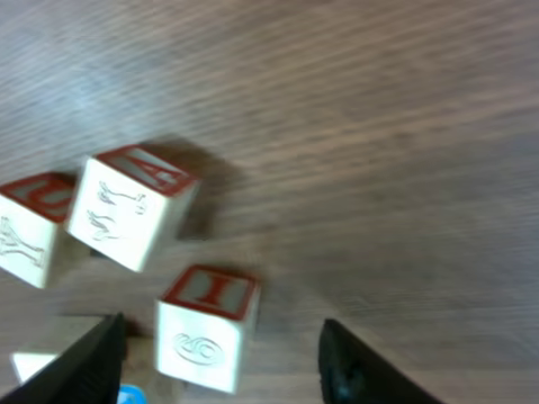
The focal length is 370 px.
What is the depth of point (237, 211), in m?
0.14
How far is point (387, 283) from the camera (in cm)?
12.9
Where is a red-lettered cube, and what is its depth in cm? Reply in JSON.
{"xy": [28, 245], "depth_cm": 13.2}
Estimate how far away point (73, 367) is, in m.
0.07
